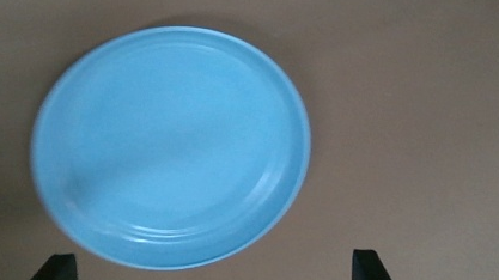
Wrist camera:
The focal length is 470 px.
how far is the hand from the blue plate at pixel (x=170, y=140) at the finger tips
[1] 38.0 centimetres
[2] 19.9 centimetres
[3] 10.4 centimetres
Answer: [2]
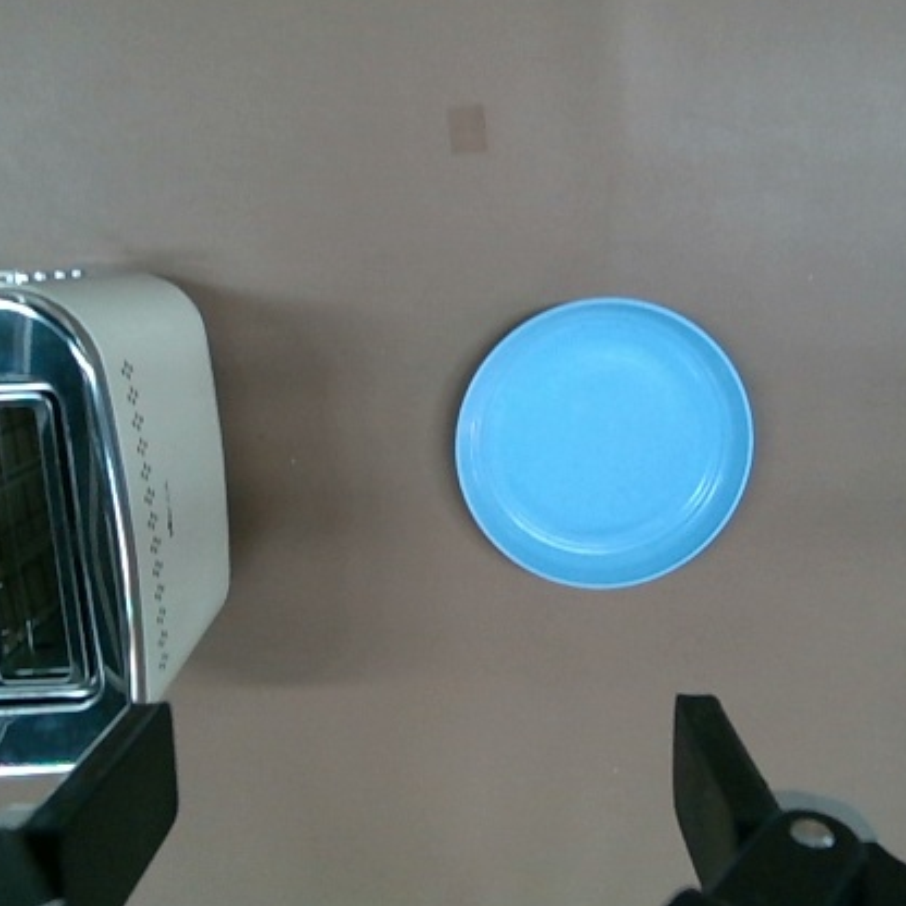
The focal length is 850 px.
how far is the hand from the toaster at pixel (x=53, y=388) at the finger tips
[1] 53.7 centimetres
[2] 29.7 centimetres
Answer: [2]
